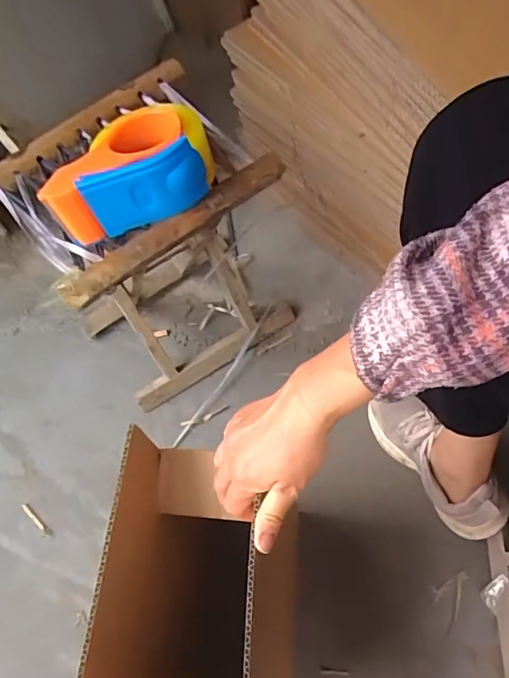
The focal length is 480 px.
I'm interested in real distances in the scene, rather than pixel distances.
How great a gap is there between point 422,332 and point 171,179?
33.6cm

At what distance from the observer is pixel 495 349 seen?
0.911 ft

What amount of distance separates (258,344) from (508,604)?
51.9 centimetres

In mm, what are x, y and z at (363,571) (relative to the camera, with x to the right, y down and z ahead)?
(150, 317, 584)

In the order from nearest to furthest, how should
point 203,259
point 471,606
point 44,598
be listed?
point 471,606
point 44,598
point 203,259

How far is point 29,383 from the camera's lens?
0.79 metres

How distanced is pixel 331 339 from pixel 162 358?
0.26 metres

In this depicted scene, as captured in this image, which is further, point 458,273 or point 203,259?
point 203,259

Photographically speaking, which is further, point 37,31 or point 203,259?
point 37,31

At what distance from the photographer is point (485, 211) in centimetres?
29.9

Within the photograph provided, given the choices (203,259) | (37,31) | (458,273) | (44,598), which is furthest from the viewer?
(37,31)

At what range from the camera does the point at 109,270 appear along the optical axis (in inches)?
20.88

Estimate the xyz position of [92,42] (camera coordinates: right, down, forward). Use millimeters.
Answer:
(-295, -544, 1150)

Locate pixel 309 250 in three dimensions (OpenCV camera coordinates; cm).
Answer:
(10.5, -13.5, 86.9)

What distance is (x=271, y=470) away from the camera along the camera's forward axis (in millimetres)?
352

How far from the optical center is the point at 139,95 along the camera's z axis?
2.114 feet

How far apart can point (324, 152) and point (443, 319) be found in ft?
1.70

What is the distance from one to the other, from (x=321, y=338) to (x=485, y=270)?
18.51 inches

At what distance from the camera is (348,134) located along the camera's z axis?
0.69 m

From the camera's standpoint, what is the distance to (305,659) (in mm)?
529

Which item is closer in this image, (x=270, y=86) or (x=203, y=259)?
(x=270, y=86)

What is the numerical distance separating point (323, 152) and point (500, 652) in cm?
71.8

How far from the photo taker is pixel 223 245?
890 millimetres
